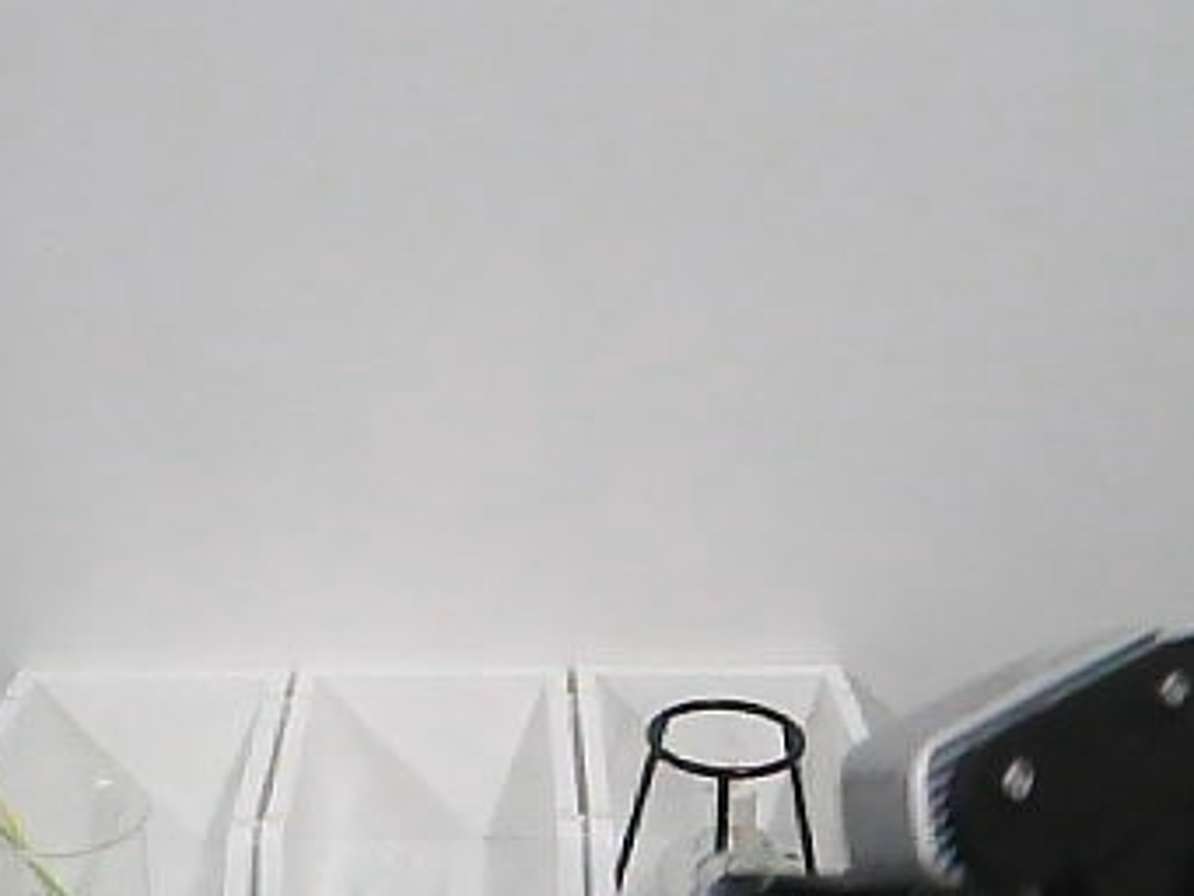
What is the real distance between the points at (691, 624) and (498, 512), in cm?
12.8
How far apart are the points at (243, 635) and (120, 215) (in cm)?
23.6
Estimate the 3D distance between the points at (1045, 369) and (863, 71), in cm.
18.6
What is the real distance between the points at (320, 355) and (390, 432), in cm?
5.5
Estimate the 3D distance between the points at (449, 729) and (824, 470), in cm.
25.7
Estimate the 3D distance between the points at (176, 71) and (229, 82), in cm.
2.6
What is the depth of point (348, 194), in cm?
87.9
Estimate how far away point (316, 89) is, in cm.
85.8
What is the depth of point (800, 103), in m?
0.869
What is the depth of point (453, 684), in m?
0.986
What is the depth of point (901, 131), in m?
0.875
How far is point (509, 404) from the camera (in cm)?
93.0
